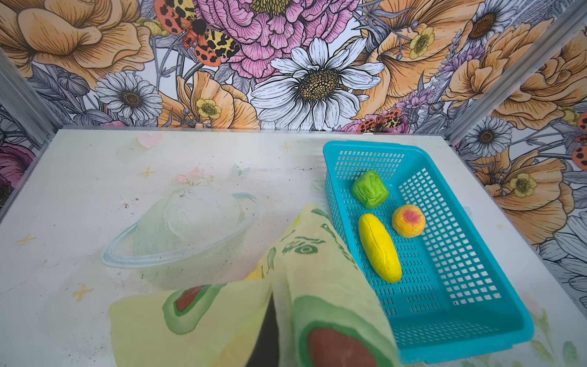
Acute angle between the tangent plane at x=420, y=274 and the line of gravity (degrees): 90
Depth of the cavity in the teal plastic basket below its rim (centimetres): 11
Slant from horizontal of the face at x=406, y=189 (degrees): 77
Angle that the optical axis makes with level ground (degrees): 53
